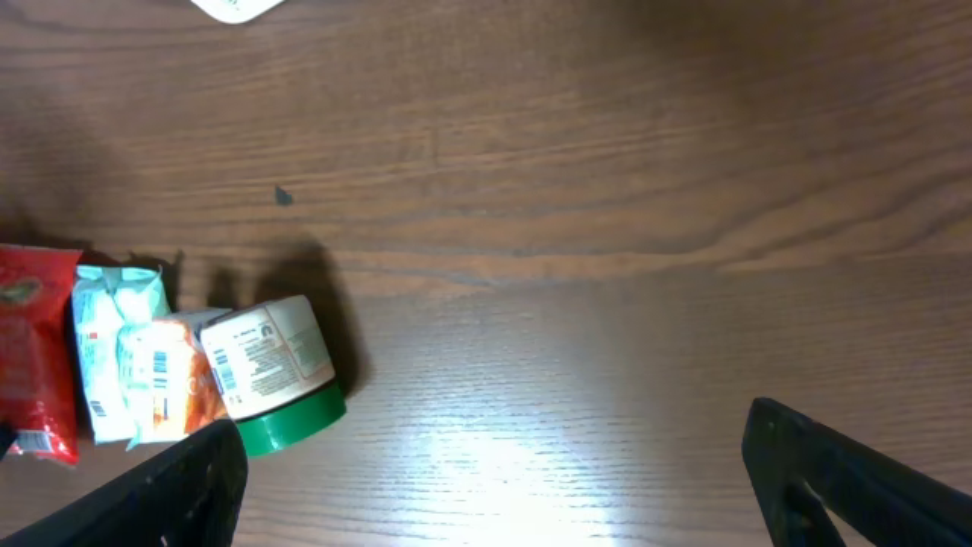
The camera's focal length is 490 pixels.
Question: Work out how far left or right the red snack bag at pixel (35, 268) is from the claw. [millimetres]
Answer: Left by 327 millimetres.

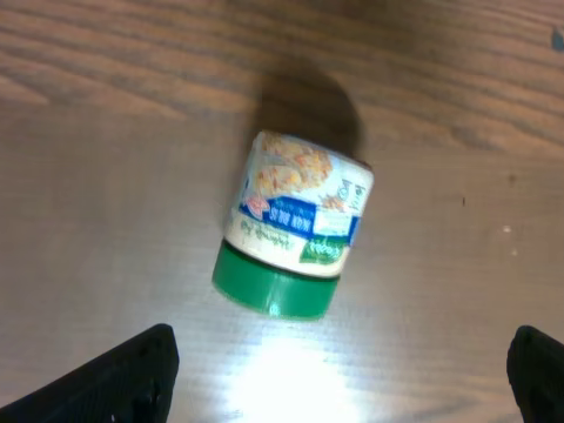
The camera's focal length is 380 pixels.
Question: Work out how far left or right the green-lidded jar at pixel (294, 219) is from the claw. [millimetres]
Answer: Left by 20 millimetres.

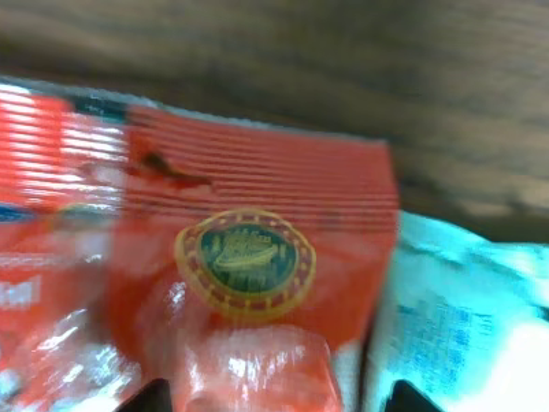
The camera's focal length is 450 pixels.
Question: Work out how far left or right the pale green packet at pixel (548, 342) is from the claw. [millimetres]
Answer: Right by 68 millimetres.

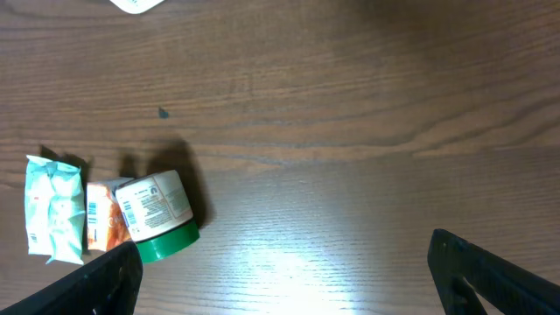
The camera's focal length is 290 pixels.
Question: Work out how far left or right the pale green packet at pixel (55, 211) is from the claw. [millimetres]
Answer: Left by 274 millimetres.

